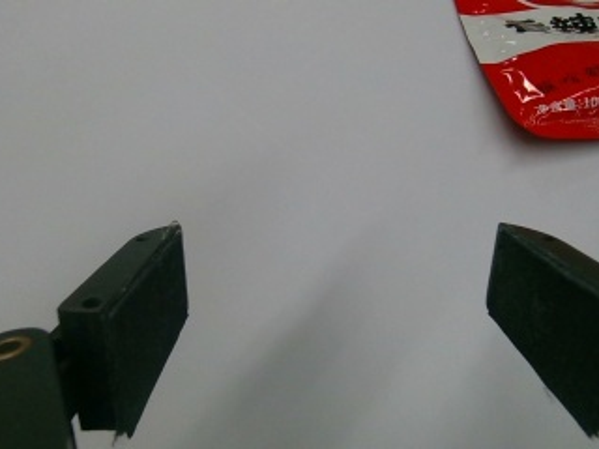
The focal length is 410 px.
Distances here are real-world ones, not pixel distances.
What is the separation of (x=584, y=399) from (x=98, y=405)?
3.33 inches

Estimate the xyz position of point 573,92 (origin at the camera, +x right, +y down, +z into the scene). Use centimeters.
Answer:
(13.4, -6.5, 19.9)

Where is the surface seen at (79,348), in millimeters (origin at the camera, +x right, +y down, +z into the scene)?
(-35, 20, 64)

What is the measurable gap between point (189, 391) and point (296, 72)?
0.19m

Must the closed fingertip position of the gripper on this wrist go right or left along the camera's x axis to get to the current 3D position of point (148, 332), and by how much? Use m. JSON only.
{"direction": "left", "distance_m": 0.037}

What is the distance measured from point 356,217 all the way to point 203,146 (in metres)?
0.09

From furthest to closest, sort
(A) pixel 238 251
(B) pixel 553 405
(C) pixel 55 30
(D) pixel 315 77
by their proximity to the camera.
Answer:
(C) pixel 55 30
(D) pixel 315 77
(A) pixel 238 251
(B) pixel 553 405

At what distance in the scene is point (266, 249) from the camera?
7.09 inches

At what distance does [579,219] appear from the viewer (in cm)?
18.1

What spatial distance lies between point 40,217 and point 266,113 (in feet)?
0.42

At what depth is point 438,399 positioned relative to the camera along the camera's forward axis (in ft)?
0.47

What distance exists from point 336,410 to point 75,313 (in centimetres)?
10.7

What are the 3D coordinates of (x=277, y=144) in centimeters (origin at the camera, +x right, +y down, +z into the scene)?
(-1.1, -4.2, 21.3)

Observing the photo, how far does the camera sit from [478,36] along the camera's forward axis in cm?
25.1

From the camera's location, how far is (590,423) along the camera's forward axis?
72mm

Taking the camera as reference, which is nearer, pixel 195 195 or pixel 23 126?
pixel 195 195

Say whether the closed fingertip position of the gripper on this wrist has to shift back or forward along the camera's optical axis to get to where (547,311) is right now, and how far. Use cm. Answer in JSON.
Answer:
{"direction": "back", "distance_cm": 3.2}

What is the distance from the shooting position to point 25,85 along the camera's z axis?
251 millimetres

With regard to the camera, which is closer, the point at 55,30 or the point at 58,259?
the point at 58,259

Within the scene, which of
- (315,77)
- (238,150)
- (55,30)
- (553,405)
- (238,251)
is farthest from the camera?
(55,30)

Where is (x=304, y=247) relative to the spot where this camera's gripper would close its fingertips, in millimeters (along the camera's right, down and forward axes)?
(-6, 3, 66)

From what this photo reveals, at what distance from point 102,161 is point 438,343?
0.19 meters

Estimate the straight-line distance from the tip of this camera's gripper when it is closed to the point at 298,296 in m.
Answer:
0.06

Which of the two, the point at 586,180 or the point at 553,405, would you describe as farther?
the point at 586,180

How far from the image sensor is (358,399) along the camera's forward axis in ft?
0.48

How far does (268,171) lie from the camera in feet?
0.67

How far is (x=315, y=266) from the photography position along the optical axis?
0.572 ft
